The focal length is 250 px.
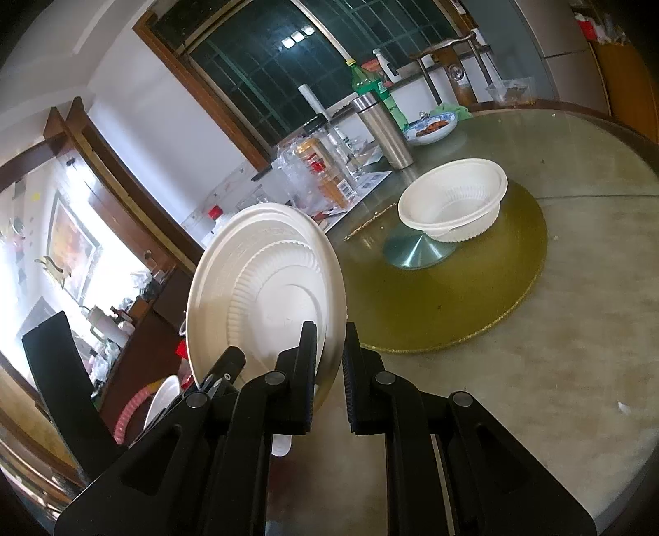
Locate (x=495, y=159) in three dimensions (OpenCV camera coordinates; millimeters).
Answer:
(303, -196, 350)

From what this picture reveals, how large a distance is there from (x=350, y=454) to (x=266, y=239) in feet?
0.69

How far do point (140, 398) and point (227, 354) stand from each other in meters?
1.10

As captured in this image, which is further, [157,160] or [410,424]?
[157,160]

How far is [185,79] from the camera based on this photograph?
3.683 ft

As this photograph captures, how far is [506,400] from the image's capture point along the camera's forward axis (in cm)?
14.6

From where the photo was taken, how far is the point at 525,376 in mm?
148

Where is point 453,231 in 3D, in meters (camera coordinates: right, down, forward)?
(0.131, -0.039, 0.238)

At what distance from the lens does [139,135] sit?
130.7 cm

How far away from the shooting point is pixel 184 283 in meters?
1.43

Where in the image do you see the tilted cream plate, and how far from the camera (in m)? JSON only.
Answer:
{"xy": [263, 288], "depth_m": 0.196}

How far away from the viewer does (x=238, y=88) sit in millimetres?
1352

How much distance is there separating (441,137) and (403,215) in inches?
14.83

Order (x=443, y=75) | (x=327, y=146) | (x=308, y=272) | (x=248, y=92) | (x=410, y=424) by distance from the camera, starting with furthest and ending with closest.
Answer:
(x=248, y=92) > (x=443, y=75) > (x=327, y=146) > (x=308, y=272) > (x=410, y=424)

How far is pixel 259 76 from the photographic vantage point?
132.3cm

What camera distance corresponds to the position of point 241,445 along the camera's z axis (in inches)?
1.93

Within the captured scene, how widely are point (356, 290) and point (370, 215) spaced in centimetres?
17.5

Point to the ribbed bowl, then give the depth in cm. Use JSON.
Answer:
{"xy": [453, 202], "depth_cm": 31.5}

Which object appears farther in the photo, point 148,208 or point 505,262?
point 148,208
